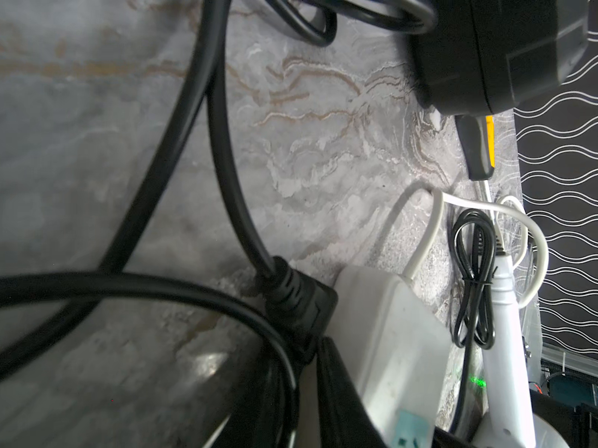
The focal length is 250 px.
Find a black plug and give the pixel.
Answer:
(299,306)

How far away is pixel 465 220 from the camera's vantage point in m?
0.205

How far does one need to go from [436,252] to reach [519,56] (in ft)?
0.390

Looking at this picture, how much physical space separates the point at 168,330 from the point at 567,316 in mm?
814

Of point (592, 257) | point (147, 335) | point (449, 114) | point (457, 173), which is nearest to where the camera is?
point (147, 335)

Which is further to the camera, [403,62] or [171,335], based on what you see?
[403,62]

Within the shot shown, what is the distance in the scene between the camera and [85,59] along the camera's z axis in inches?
2.01

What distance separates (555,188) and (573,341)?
0.371 metres

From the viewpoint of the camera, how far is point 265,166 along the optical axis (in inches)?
3.17

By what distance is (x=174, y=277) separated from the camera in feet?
0.214

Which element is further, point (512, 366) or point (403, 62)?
point (512, 366)

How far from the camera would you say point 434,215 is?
15.4cm

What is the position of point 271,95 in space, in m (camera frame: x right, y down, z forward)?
(-0.009, -0.039, 0.080)

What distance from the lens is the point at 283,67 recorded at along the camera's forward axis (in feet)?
0.268

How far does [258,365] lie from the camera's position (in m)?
0.080

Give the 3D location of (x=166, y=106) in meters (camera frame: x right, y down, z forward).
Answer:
(-0.033, -0.027, 0.061)

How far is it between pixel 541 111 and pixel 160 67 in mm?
575

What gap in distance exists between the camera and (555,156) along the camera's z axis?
42.8 cm
